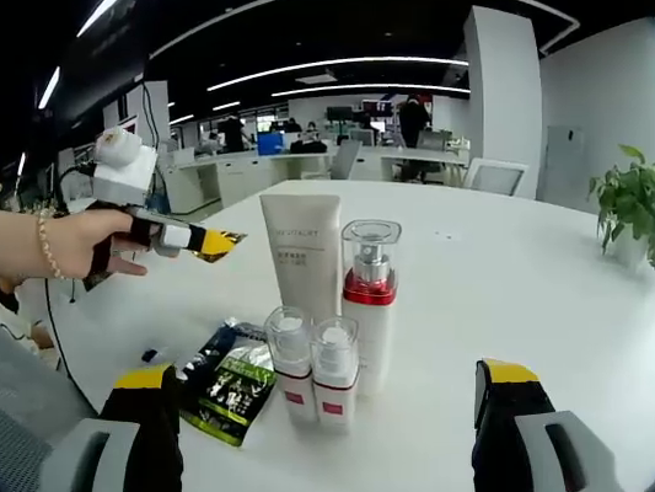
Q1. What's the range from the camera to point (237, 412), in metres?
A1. Roughly 0.206 m.

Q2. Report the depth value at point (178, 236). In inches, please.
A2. Approximately 9.4 in.

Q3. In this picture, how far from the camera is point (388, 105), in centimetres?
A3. Estimated at 461.2 cm.

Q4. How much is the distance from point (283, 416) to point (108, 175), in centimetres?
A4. Best guess: 28.6 cm.

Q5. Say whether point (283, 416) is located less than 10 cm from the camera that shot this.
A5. No.

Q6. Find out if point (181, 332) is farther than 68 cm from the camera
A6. No.

